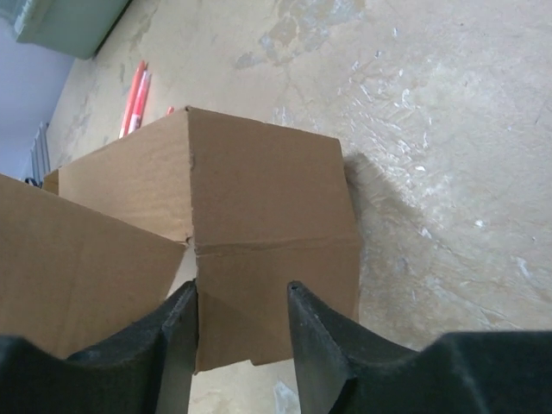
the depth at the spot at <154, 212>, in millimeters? 154 mm.
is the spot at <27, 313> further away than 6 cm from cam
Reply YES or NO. YES.
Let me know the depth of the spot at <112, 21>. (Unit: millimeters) 549 mm.
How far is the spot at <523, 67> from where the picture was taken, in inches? 6.2 in.
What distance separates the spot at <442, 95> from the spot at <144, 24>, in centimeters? 42.4 cm.
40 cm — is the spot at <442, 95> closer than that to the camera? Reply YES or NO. YES.
